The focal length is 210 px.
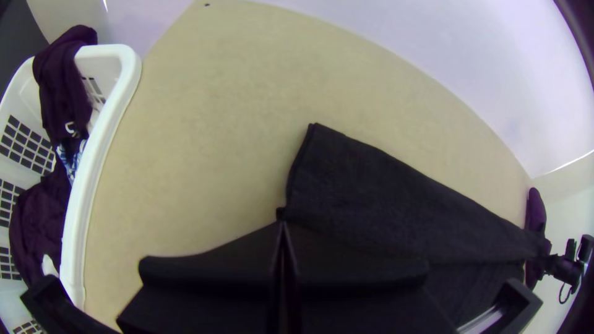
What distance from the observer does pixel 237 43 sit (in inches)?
7.26

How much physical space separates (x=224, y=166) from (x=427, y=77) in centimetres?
31.6

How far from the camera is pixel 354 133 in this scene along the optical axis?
18.4 centimetres

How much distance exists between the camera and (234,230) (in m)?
0.142

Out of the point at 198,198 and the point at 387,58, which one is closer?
the point at 198,198

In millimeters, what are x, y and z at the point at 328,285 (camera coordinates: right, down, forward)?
(9, 23, 38)

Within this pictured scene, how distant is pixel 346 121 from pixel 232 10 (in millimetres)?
189

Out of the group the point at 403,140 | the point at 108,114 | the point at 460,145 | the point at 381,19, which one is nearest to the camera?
the point at 108,114

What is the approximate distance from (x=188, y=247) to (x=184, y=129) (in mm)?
89

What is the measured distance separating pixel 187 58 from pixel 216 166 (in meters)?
0.115

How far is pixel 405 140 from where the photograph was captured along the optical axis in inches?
7.80

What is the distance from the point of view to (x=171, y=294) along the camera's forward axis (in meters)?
0.038

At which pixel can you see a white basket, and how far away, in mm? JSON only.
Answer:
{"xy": [104, 148], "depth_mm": 129}

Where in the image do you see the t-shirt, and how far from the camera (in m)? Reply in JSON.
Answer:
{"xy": [384, 198], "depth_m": 0.172}

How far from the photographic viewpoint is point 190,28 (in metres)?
0.180

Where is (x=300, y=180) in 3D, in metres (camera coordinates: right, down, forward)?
(0.014, 0.007, 0.159)

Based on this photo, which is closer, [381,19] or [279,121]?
[279,121]

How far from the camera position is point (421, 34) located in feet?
0.915

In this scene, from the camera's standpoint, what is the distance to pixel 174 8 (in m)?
0.185
